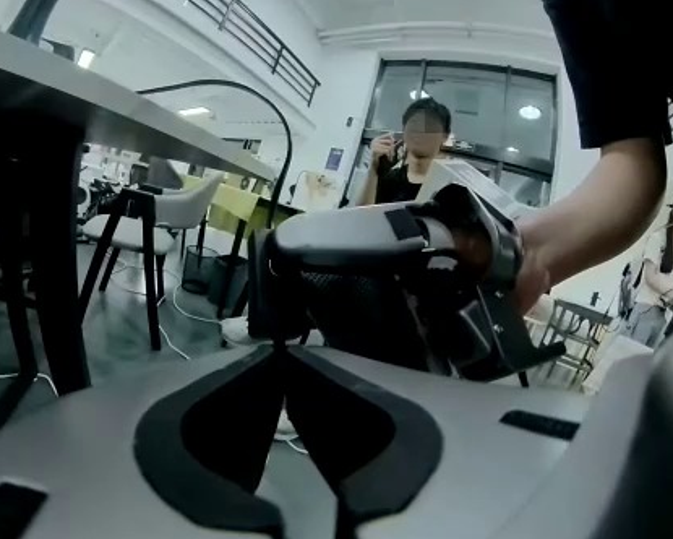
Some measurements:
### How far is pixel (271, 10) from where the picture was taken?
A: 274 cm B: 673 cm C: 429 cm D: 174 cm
A

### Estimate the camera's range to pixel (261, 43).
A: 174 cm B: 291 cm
B

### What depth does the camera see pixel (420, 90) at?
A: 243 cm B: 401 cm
B

